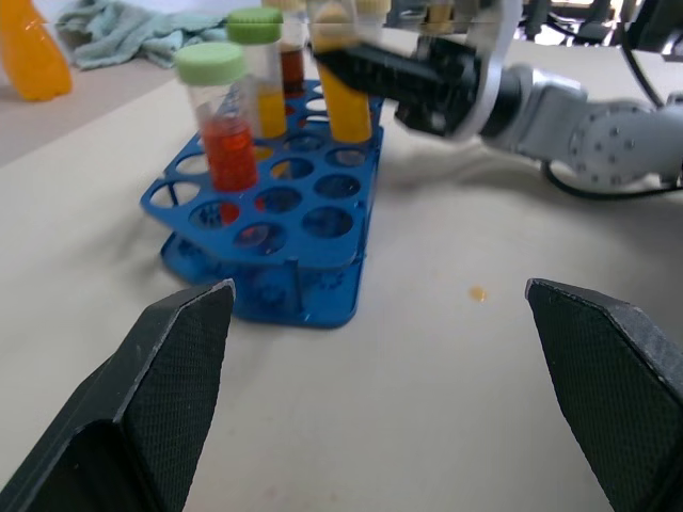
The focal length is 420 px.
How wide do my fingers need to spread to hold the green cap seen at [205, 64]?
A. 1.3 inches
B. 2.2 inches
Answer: A
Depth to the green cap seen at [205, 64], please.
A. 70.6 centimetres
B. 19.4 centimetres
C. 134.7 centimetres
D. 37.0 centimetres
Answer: B
